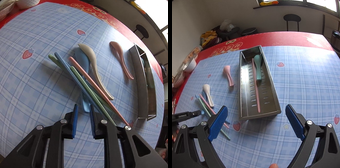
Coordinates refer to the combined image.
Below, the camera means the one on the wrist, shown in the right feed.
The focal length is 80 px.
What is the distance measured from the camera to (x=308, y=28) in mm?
769

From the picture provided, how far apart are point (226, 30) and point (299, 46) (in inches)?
41.75

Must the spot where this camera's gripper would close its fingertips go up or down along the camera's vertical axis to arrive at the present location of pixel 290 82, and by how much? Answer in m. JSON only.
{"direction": "up", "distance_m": 0.043}

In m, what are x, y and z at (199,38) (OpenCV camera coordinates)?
(-0.839, -0.693, 0.826)

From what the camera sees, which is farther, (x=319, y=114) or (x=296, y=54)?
(x=296, y=54)

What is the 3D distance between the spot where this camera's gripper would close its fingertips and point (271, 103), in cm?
9.2

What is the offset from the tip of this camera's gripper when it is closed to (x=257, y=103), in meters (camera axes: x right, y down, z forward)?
(0.003, 0.014, 0.092)

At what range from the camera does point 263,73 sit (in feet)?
0.903

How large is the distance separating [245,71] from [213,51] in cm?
47.4

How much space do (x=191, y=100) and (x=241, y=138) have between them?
34.5 cm

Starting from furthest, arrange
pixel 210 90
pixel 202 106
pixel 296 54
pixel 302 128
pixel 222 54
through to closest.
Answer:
pixel 222 54, pixel 210 90, pixel 296 54, pixel 202 106, pixel 302 128

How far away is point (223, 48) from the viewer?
52.3 cm

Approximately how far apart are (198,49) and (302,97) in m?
1.107

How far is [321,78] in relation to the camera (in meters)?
0.197

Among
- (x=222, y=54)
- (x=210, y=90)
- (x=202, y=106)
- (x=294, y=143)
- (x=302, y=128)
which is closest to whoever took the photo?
(x=302, y=128)

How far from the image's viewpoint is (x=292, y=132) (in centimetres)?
15.2

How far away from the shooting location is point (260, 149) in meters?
0.148

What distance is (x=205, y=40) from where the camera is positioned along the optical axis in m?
0.792

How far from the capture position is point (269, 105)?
0.207 meters

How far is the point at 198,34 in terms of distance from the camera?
789mm

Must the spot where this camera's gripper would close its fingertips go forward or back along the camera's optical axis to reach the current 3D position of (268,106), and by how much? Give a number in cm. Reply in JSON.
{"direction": "forward", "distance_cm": 7.9}

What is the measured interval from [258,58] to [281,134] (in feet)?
0.876

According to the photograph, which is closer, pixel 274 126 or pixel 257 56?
pixel 274 126

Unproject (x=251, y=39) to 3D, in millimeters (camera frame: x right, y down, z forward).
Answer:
(-31, -287, 463)

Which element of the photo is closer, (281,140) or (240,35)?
(281,140)

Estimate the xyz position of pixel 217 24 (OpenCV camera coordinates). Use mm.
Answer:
(-679, -1082, 1012)

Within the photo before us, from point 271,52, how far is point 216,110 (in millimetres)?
323
